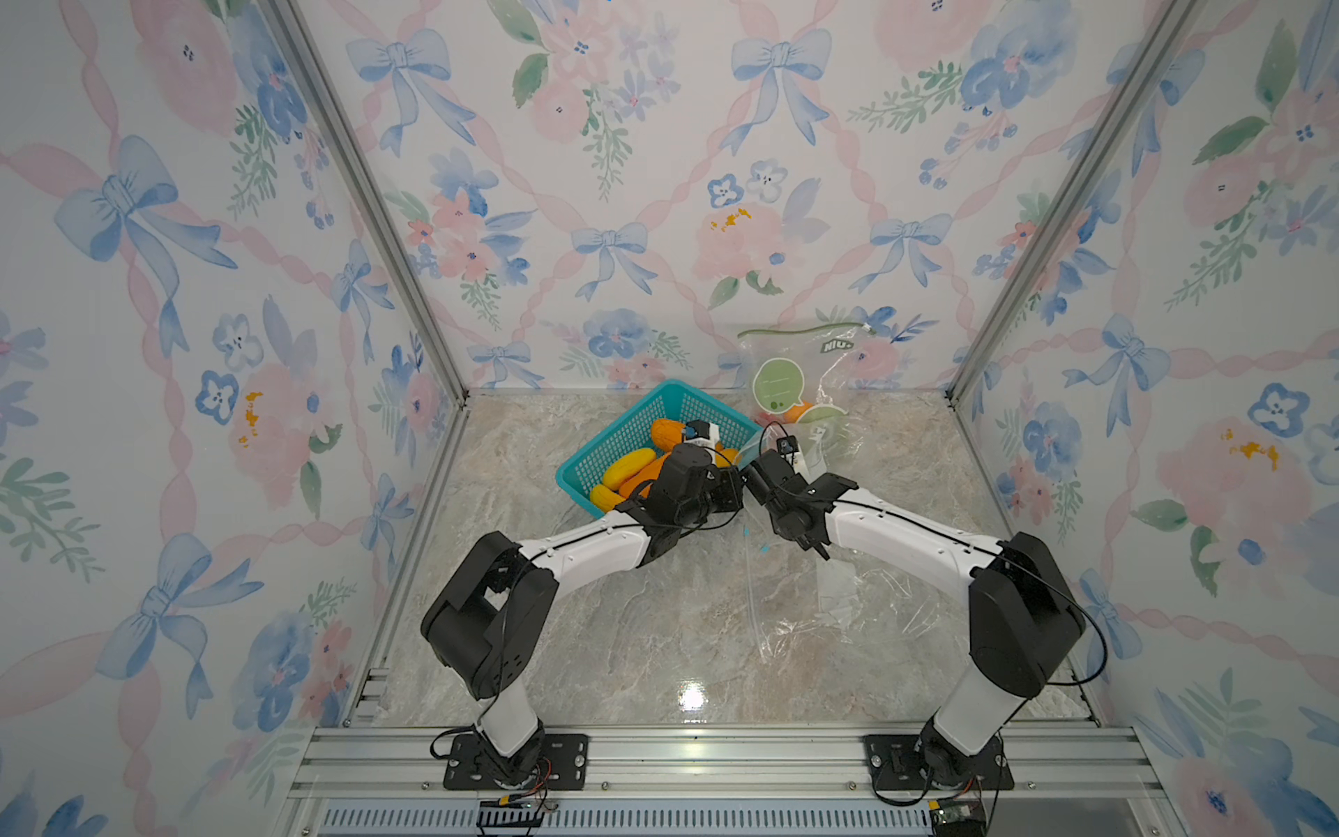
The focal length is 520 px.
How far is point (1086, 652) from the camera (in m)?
0.875
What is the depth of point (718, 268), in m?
1.025
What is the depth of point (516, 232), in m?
0.967
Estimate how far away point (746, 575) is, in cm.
93.8
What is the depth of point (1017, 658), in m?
0.465
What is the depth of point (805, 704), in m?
0.812
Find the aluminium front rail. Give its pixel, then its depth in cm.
(1116, 764), 80.9 cm
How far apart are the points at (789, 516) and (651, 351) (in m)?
0.647
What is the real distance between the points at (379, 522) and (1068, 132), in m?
1.338
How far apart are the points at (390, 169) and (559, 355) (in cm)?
46.0
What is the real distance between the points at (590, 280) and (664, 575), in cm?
59.5
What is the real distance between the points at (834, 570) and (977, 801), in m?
0.375
